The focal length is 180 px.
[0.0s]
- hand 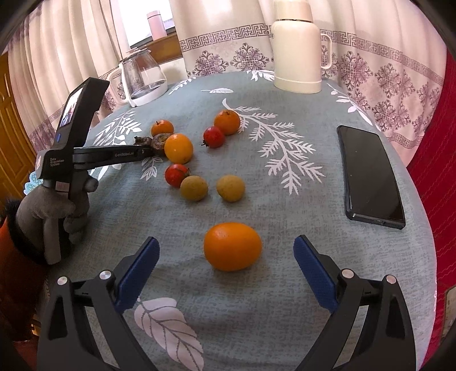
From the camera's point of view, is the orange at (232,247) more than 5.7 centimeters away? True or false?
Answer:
true
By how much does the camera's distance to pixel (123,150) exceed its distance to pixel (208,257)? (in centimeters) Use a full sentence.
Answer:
How much farther pixel (123,150) is than pixel (208,257) from the camera: 5.4 centimeters.
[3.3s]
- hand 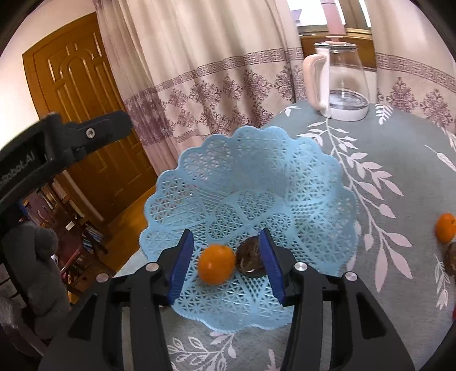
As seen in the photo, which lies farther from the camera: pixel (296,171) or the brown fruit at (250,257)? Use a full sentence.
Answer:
Seen from the camera, of pixel (296,171) and the brown fruit at (250,257) the further one is pixel (296,171).
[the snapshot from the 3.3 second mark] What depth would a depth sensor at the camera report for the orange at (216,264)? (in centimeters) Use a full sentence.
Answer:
The range from the camera to the orange at (216,264) is 14.5 centimeters.
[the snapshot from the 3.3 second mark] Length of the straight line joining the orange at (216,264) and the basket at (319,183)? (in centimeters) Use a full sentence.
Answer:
Going straight from the orange at (216,264) to the basket at (319,183) covers 13.3 centimeters.
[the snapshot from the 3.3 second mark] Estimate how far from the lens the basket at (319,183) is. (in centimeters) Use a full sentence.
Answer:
Seen from the camera, the basket at (319,183) lies at a depth of 16.9 centimeters.
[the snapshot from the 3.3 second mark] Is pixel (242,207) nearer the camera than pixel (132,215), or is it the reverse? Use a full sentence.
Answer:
Between pixel (242,207) and pixel (132,215), the one more in the foreground is pixel (242,207).
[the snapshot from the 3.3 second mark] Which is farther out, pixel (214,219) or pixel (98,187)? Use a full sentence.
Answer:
Measured from the camera, the farther of pixel (214,219) and pixel (98,187) is pixel (98,187).
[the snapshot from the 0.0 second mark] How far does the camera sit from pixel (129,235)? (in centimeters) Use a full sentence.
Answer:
Looking through the camera, pixel (129,235) is about 15.9 centimeters away.
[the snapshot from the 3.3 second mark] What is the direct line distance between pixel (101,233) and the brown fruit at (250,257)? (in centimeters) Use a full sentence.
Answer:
Measured point to point, pixel (101,233) and the brown fruit at (250,257) are 170.9 centimeters apart.
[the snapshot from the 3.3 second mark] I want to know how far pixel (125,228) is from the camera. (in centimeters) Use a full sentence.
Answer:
Pixel (125,228) lies at roughly 140.4 centimeters from the camera.
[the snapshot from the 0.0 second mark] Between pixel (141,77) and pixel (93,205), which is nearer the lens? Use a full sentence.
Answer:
Pixel (93,205) and pixel (141,77) differ in depth, and the closer of them is pixel (93,205).
